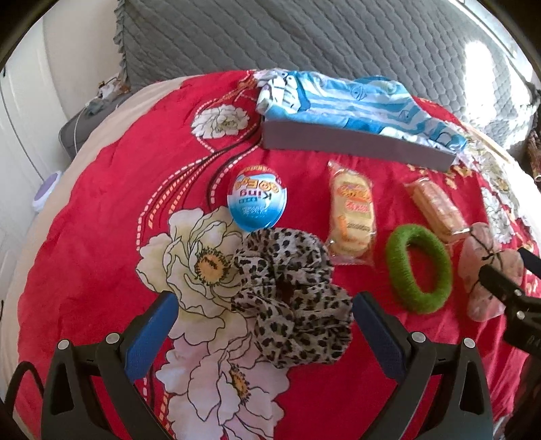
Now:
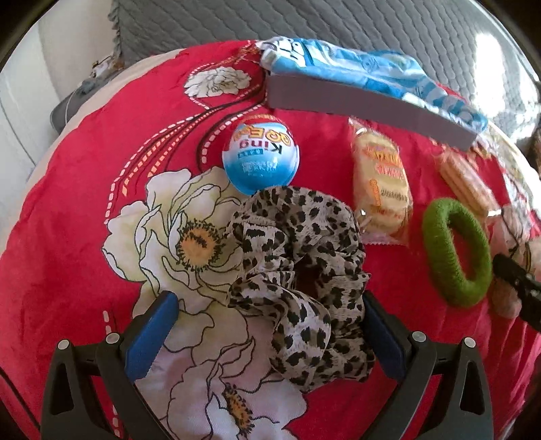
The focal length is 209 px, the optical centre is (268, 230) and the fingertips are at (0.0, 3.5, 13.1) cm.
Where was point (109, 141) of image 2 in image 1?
[129, 177]
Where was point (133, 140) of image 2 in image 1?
[151, 178]
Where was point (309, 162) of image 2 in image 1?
[295, 199]
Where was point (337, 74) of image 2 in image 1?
[321, 117]
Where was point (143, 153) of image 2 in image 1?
[163, 192]
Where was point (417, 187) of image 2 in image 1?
[386, 214]
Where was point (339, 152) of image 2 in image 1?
[321, 188]
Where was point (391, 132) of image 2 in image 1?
[368, 166]
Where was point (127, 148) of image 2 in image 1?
[147, 186]
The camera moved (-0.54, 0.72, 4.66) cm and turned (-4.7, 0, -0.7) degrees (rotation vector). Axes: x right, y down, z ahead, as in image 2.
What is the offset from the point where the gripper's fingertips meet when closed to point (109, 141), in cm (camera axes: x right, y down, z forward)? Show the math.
In image 1: (129, 177)
Lens distortion: too large to triangulate
Estimated depth ≈ 14.3 cm
Right of the camera ≈ -15.2 cm
Down from the camera ≈ -8.5 cm
From the fingertips = (right, down, depth) - fingertips = (-15.2, -8.5, 14.3) - (0.0, 3.5, 13.1) = (-15.2, -12.0, 1.2) cm
Is that point where the fingertips would close? no
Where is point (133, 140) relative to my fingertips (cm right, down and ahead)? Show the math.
In image 1: (151, 178)
Lens distortion: too large to triangulate
Estimated depth ≈ 14.6 cm
Right of the camera ≈ -12.0 cm
Down from the camera ≈ -8.0 cm
From the fingertips = (right, down, depth) - fingertips = (-12.0, -8.0, 14.6) - (0.0, 3.5, 13.1) = (-12.0, -11.5, 1.5) cm
Is that point where the fingertips would close? no
